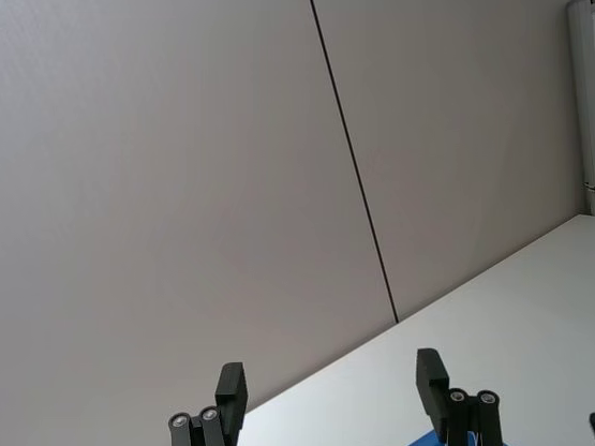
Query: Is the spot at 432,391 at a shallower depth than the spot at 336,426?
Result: Yes
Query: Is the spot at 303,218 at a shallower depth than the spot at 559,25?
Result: Yes
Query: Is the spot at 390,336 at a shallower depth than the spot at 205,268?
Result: No
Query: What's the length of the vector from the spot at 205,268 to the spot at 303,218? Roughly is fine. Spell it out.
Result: Five inches
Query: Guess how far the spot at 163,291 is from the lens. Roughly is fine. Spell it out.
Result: Eighteen inches
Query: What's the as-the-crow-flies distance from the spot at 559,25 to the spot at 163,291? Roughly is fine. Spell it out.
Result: Twenty-eight inches
